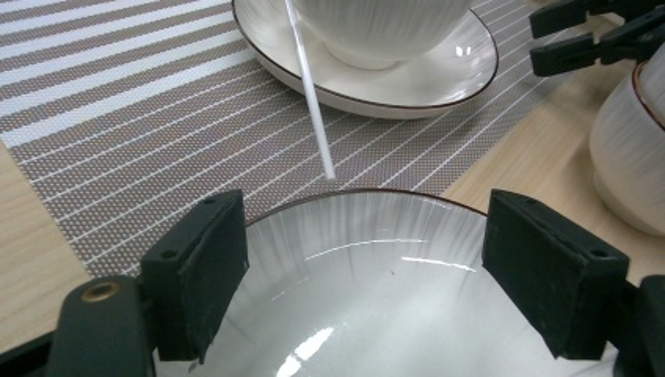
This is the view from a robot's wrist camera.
Q1. the depth at the spot at [439, 318]?
[A] 5.5 in
[B] 11.0 in
A1. A

Q2. Compute the depth of the spot at [232, 330] in camera coordinates.
[A] 8.2 in
[B] 3.9 in
A2. B

Q3. From where the camera stands, is the spot at [593, 291] or the spot at [380, 76] closer?
[A] the spot at [380, 76]
[B] the spot at [593, 291]
A3. B

Q4. Could you tell me how far apart the spot at [232, 330] and the spot at [380, 76] really are?
[A] 5.3 in
[B] 7.4 in
A4. B

Q5. For the spot at [443, 109] and the spot at [512, 36], whose distance to the camera is larger?
[A] the spot at [443, 109]
[B] the spot at [512, 36]
A5. B

Q6. Find the distance between the spot at [367, 69] and the camera.
[A] 9.1 in
[B] 16.4 in
A6. A

Q7. Estimate the true distance between the spot at [593, 291] and the spot at [439, 318].
[A] 3.3 in
[B] 1.6 in
A7. A

